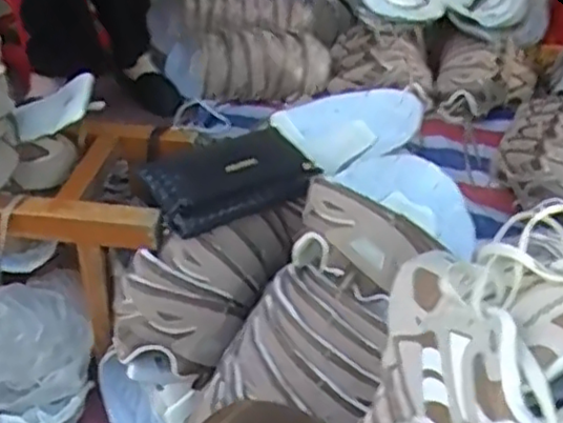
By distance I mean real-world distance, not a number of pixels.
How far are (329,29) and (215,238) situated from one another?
997 mm

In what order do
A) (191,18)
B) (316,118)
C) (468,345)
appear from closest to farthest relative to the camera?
(468,345), (316,118), (191,18)

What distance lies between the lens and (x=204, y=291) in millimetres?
813

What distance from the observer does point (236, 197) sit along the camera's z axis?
82.4cm

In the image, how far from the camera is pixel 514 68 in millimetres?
1446

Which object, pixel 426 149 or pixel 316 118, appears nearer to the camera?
pixel 316 118

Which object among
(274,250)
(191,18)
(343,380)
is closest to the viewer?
(343,380)

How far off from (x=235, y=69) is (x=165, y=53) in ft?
0.95

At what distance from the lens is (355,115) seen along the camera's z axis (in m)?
1.02

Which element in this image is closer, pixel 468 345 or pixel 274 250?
pixel 468 345

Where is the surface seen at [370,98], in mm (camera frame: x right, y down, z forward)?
(129, -165, 1018)

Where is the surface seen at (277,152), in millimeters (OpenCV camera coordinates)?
(-4, -73, 857)

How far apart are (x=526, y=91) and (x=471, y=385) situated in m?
1.23

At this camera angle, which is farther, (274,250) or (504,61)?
(504,61)

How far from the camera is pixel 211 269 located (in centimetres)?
81.5

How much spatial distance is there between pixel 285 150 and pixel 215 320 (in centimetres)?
22.1

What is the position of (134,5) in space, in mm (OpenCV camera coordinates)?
(-293, -410, 1408)

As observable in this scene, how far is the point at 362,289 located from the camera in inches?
29.91

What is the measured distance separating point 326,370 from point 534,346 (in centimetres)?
38.4

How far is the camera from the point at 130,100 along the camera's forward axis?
1685 millimetres

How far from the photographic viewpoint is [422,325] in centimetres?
49.0

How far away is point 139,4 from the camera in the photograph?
1416mm

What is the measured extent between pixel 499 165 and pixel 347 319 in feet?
2.19
